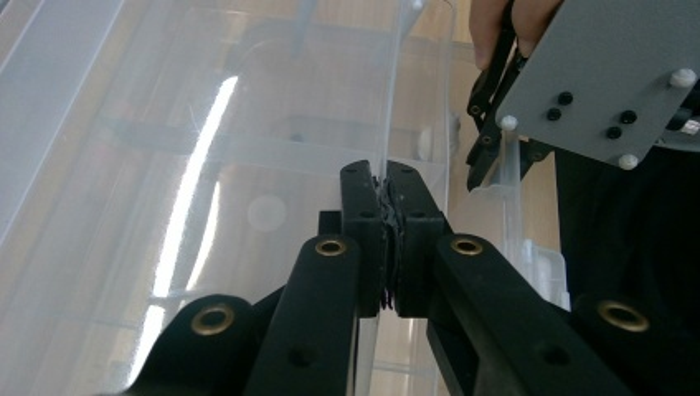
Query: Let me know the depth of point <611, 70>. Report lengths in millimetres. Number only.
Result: 122
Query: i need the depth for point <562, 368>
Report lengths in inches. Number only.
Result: 1.9
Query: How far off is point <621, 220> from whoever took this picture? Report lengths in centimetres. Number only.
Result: 31.1
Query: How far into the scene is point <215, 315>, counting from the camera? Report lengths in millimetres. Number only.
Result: 62
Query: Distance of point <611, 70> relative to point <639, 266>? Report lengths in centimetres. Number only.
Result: 23.9
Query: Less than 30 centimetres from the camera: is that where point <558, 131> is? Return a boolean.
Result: True
